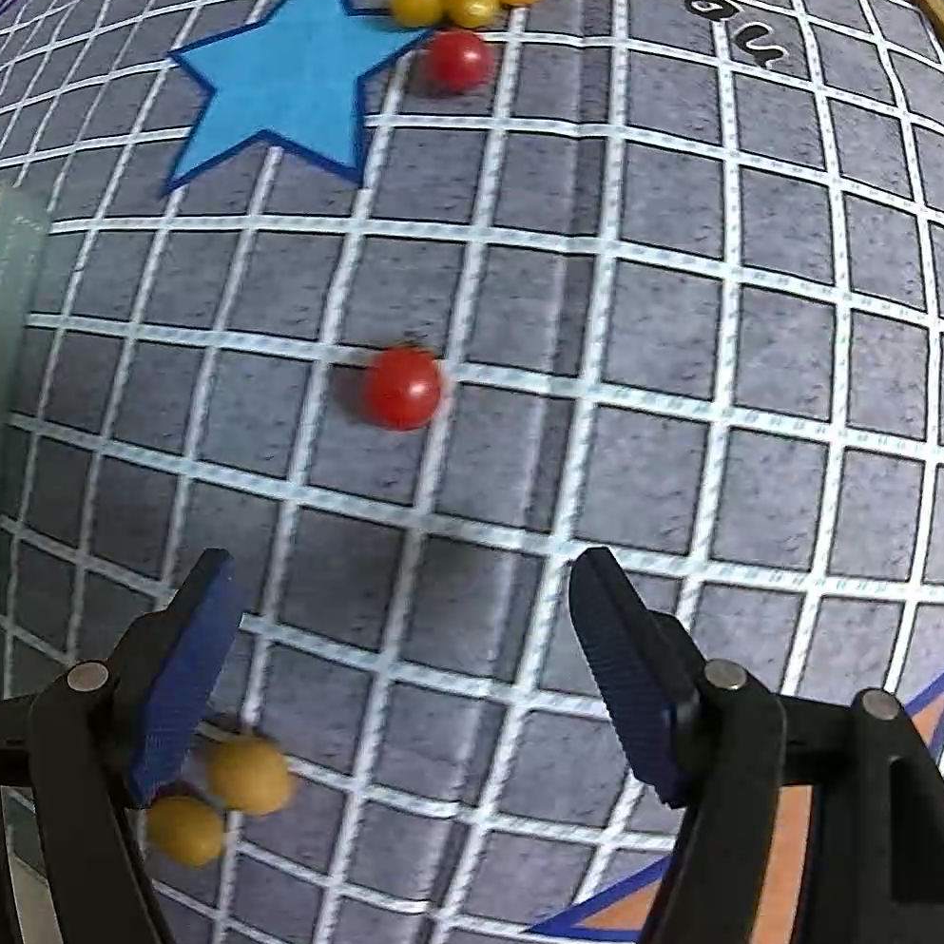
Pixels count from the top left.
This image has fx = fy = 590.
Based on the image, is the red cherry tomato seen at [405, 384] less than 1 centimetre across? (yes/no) no
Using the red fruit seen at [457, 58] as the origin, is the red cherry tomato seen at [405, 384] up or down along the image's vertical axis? down
